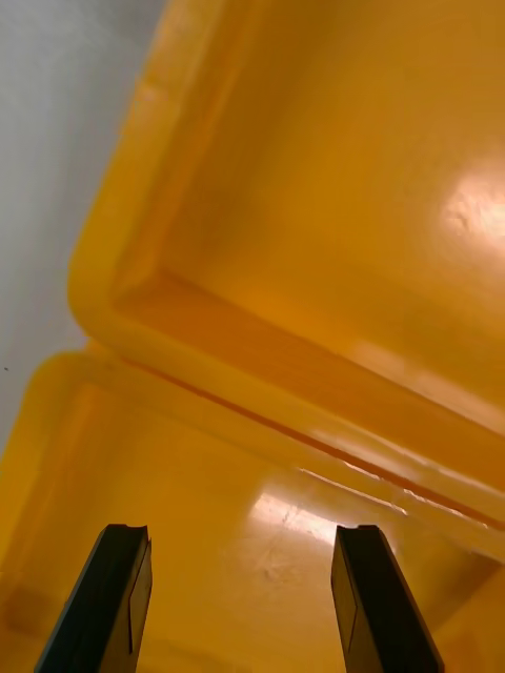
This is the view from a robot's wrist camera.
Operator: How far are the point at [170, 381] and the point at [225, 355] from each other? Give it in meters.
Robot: 0.024
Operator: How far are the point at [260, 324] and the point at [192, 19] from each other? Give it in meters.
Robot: 0.133
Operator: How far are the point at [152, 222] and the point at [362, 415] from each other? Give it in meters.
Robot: 0.129
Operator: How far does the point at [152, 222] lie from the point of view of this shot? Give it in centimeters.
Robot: 19.0
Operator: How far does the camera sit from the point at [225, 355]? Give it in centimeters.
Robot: 17.0
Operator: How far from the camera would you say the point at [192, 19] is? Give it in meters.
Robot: 0.127
